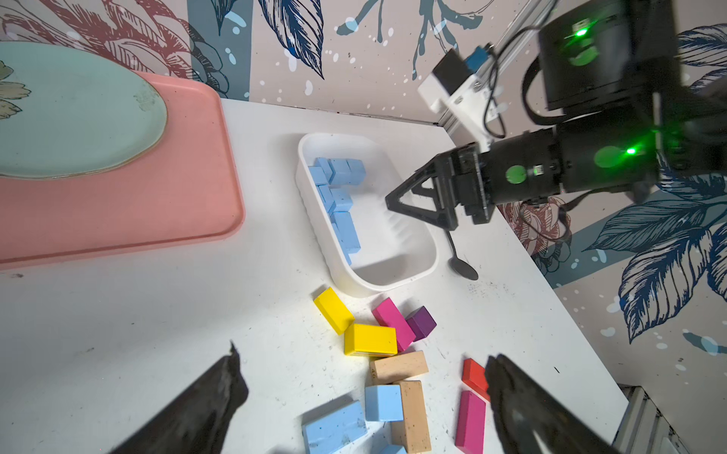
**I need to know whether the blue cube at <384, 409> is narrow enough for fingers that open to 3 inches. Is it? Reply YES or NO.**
YES

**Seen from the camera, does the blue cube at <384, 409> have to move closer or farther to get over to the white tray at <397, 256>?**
Farther

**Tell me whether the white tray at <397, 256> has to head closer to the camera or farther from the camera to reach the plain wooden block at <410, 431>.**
Closer

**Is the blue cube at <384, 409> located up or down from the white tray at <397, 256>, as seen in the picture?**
Down

